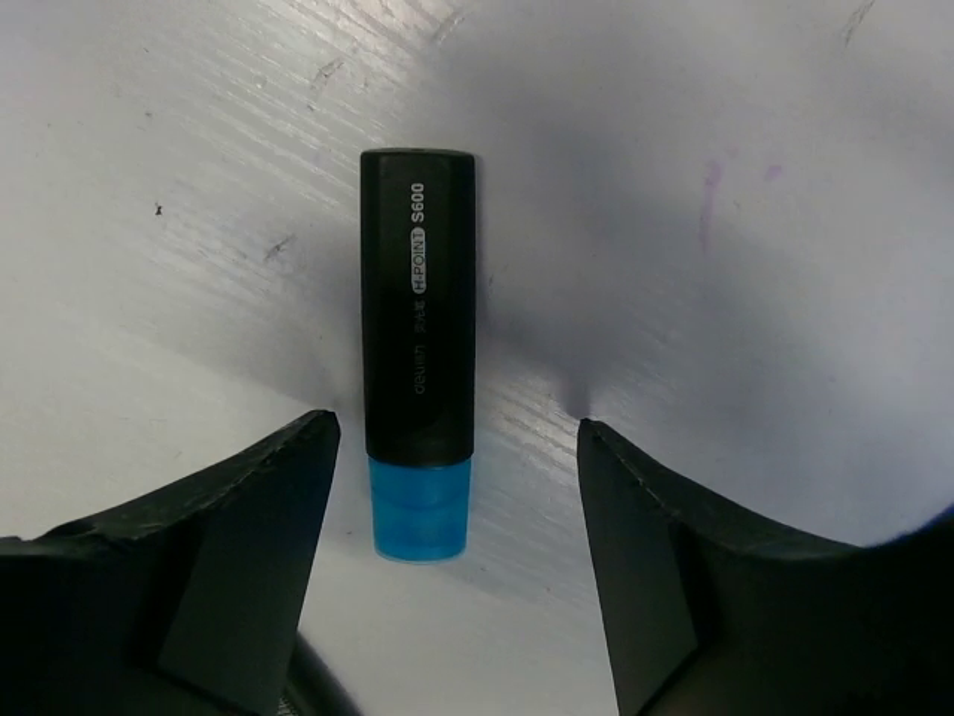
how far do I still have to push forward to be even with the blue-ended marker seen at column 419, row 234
0.018 metres
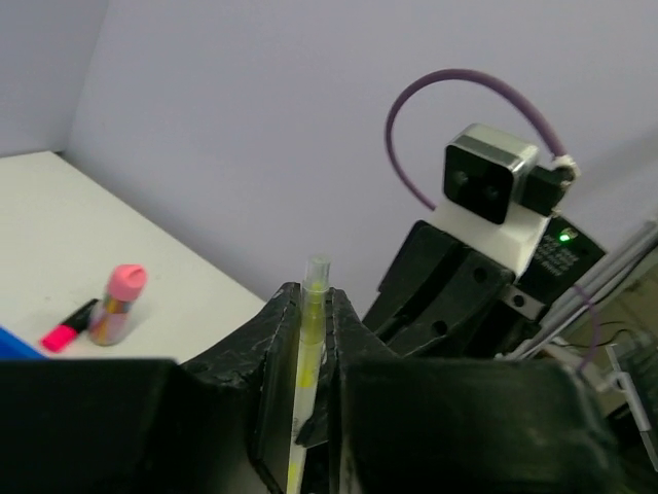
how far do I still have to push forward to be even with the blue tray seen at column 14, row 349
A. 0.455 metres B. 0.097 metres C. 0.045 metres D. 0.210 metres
B
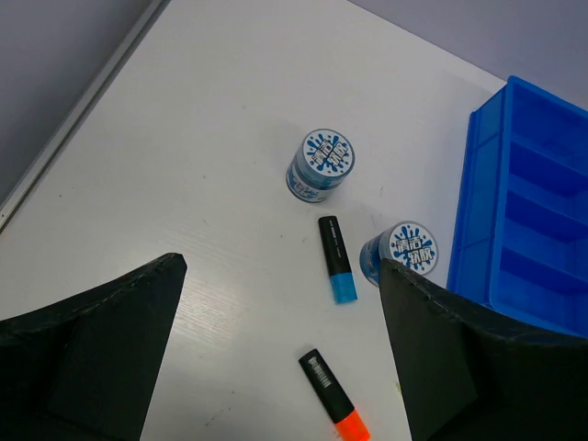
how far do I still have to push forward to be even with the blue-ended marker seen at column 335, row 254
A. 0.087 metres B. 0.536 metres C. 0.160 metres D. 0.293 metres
C
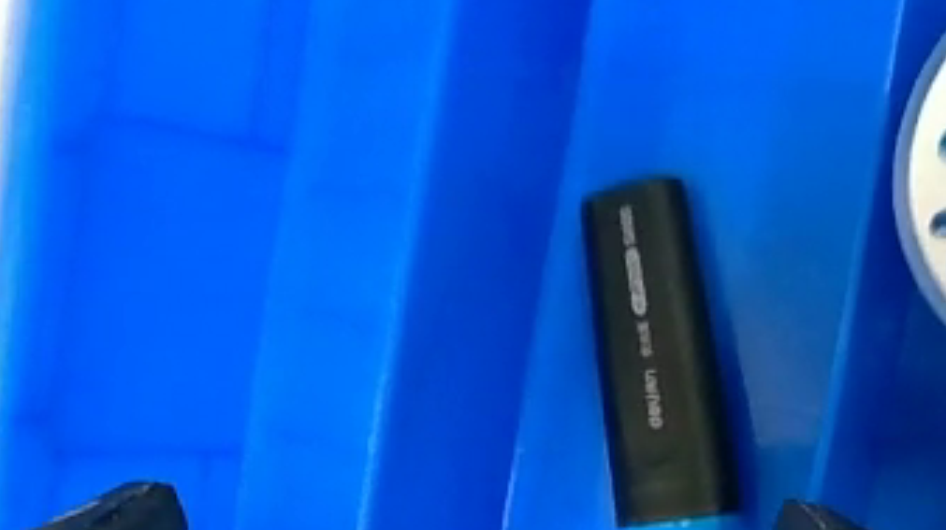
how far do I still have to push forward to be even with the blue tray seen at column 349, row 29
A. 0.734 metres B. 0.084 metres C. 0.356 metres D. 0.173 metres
D
